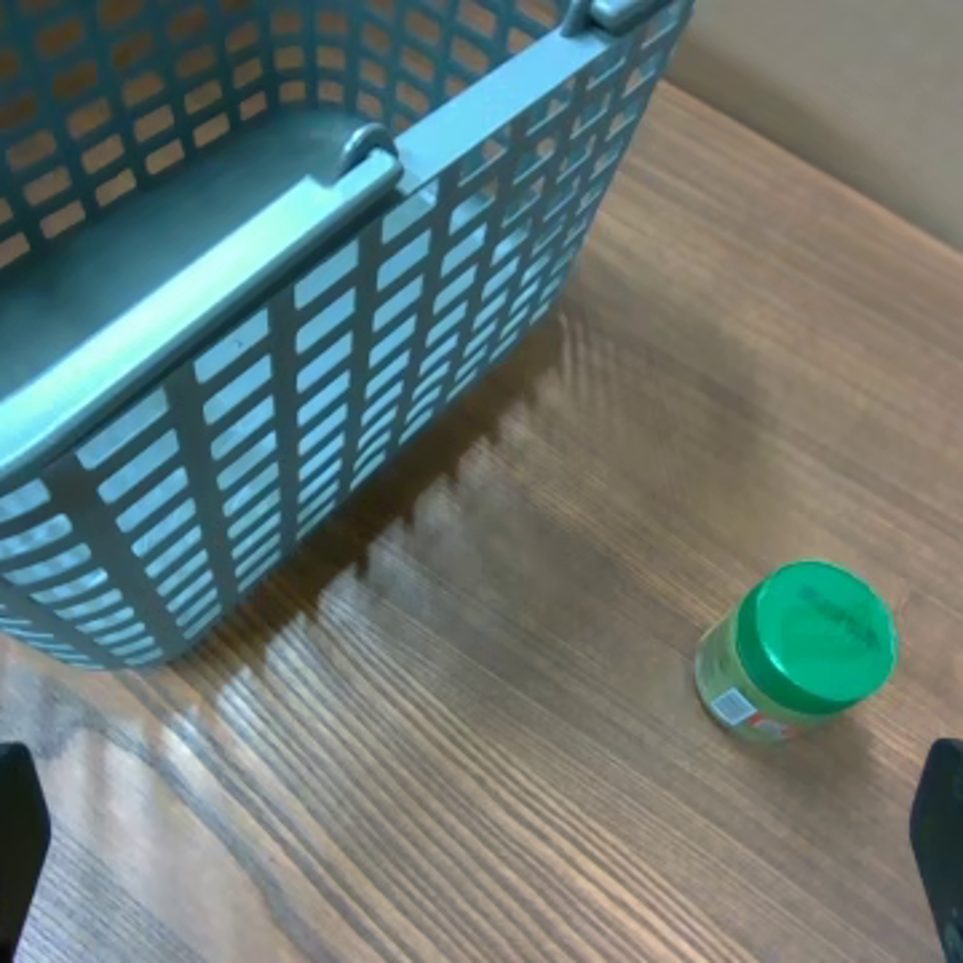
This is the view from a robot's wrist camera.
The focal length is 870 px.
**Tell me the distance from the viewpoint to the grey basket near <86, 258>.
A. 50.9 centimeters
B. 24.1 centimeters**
A. 50.9 centimeters

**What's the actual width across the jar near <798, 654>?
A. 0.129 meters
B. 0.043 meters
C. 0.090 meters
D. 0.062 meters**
D. 0.062 meters

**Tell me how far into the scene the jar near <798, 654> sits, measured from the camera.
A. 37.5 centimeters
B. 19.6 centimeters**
A. 37.5 centimeters

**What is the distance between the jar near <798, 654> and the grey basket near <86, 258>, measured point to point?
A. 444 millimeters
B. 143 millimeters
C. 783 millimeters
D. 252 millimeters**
A. 444 millimeters

